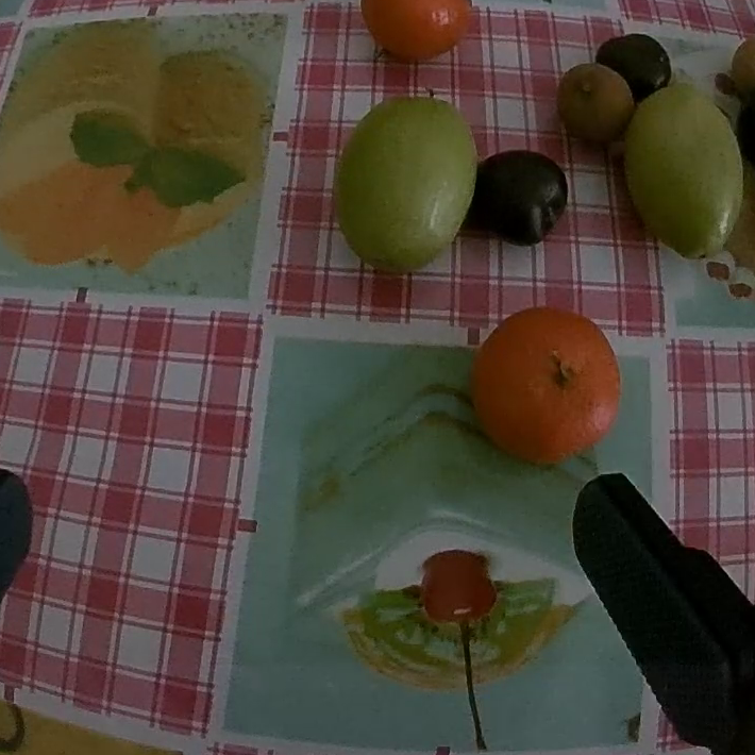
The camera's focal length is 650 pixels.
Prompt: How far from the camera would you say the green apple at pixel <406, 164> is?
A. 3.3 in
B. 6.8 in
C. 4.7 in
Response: B. 6.8 in

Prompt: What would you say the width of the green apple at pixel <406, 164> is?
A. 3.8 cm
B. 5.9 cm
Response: A. 3.8 cm

